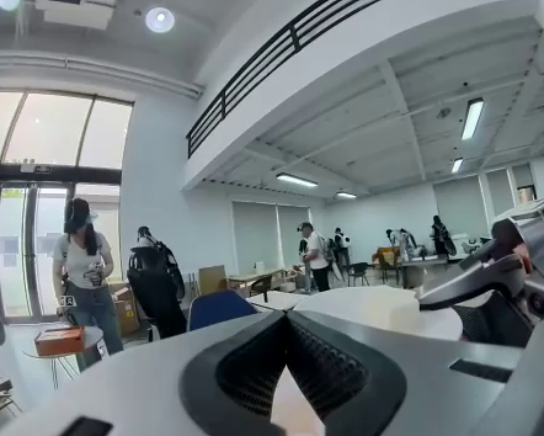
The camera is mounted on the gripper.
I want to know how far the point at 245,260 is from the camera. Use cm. 431.3 cm
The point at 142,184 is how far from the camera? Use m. 3.056 m
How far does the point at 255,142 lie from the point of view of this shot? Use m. 2.499 m
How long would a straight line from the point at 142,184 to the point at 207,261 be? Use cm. 196.6 cm
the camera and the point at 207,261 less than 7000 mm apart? yes
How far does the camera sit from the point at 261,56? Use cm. 205.7 cm
